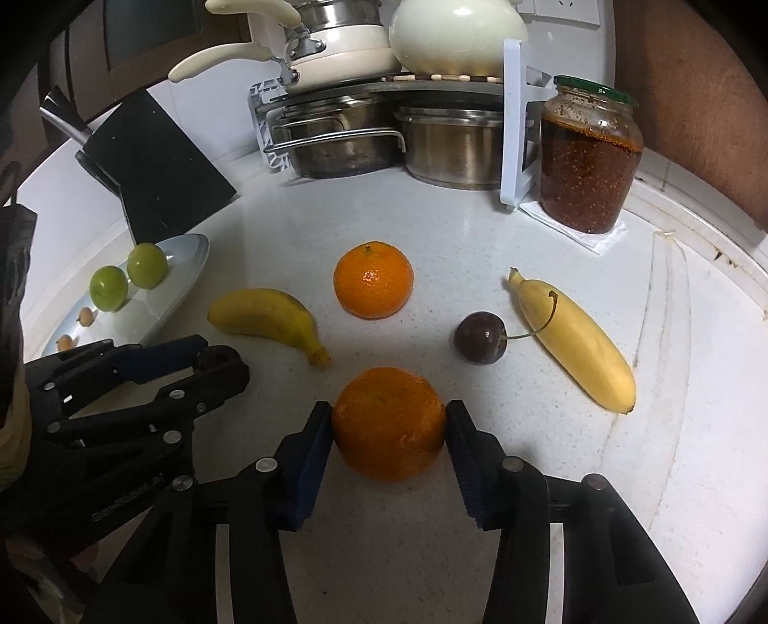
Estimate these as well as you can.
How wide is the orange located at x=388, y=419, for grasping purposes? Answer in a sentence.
Edge to edge, the orange located at x=388, y=419 spans 1.7 inches.
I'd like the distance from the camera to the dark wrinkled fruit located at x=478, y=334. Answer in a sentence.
Along the camera's viewing axis, the dark wrinkled fruit located at x=478, y=334 is 5.4 inches out.
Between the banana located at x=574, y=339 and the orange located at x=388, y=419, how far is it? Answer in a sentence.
Between the orange located at x=388, y=419 and the banana located at x=574, y=339, the distance is 3.9 inches.
